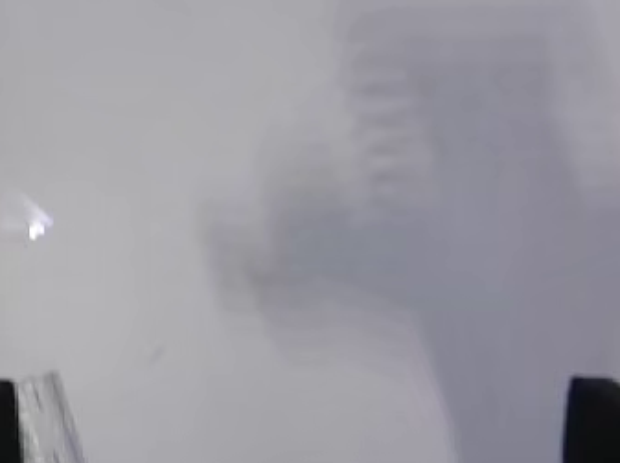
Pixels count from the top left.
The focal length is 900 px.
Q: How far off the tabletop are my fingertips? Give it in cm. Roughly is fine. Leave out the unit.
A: 19
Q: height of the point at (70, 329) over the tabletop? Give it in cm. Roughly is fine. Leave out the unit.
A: 0
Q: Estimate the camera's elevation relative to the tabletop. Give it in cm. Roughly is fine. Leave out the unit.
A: 31
